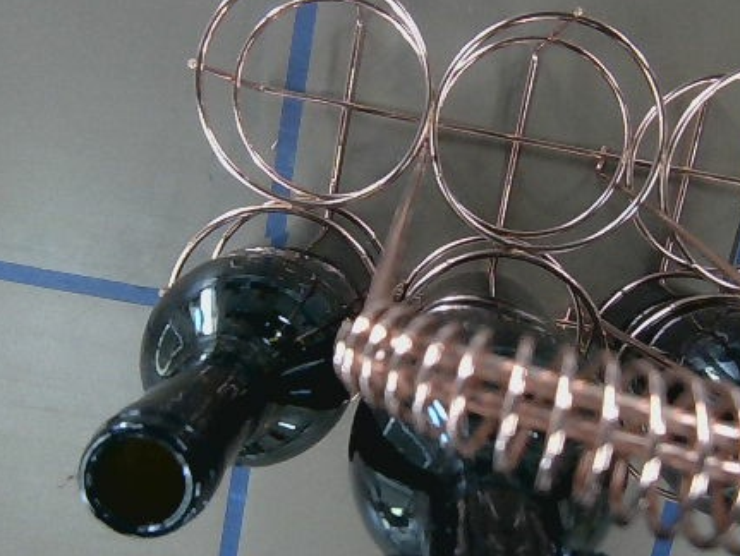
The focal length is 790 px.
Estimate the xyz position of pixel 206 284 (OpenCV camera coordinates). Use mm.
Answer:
(-52, 2, 258)

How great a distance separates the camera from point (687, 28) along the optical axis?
381 millimetres

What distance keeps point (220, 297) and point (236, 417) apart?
0.071 meters

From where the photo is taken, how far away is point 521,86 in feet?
1.289

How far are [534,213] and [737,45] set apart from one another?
12.8 centimetres

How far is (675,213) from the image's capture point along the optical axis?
0.394 meters

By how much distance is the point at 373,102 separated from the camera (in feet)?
1.317

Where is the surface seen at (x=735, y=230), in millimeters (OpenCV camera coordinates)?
(187, -24, 393)

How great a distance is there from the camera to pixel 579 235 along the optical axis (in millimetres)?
399

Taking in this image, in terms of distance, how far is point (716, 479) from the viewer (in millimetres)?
104

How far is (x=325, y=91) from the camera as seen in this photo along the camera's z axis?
403 mm

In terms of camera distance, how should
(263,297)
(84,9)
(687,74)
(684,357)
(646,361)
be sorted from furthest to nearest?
(84,9), (687,74), (646,361), (684,357), (263,297)

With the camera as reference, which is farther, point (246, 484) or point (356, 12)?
point (246, 484)

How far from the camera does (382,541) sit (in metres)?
0.182

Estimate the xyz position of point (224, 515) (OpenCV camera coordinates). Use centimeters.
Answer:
(-8.1, 13.3, 44.6)

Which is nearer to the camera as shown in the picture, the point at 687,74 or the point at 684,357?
the point at 684,357

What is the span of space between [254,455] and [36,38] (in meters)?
0.269

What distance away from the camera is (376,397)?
121 mm

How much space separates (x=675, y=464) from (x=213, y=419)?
10.7 centimetres

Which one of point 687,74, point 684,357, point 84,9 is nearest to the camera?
point 684,357

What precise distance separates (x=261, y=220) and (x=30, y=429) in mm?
176

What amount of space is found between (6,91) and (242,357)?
0.281 meters

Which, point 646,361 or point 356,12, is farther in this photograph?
point 356,12
